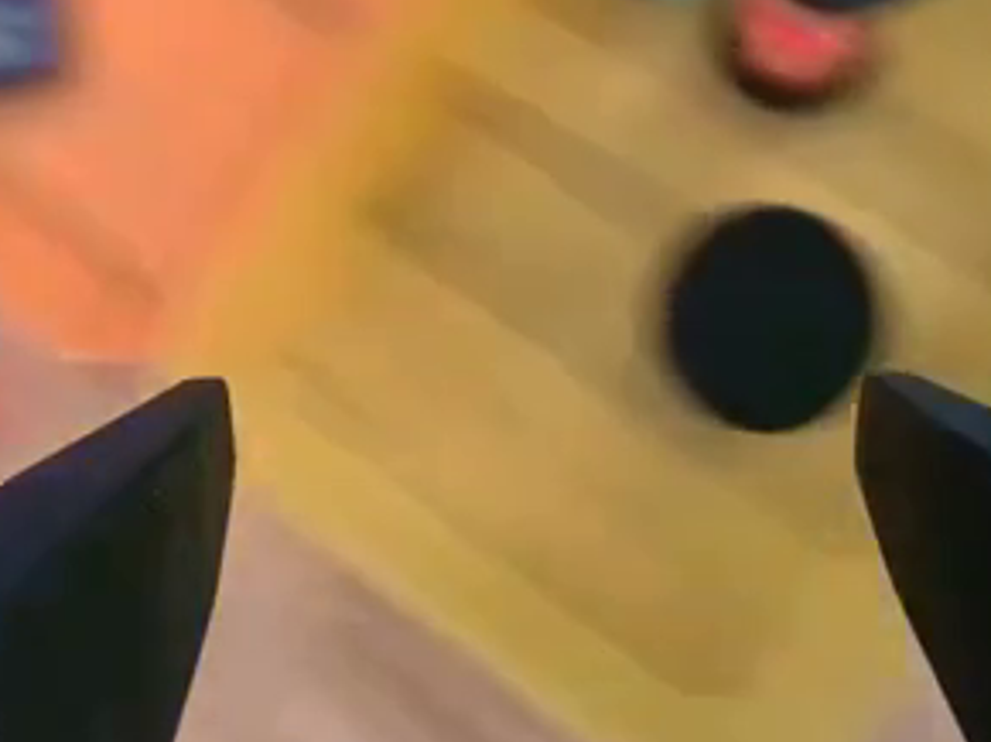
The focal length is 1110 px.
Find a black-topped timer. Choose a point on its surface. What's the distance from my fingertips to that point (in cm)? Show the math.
Where the fingertips would meet: pixel (567, 413), depth ≈ 10.9 cm
Black-topped timer: pixel (770, 316), depth ≈ 22.0 cm
Ahead = object depth - fingertip depth = 22.0 - 10.9 = 11.1 cm
Right of the fingertips ≈ 5.1 cm
Down from the fingertips ≈ 0.0 cm
Straight-line distance = sqrt(ahead^2 + right^2 + down^2) = sqrt(11.1^2 + 5.1^2 + 0.0^2) = 12.2 cm
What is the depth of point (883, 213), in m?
0.319
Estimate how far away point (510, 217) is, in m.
0.337
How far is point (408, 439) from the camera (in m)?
0.333
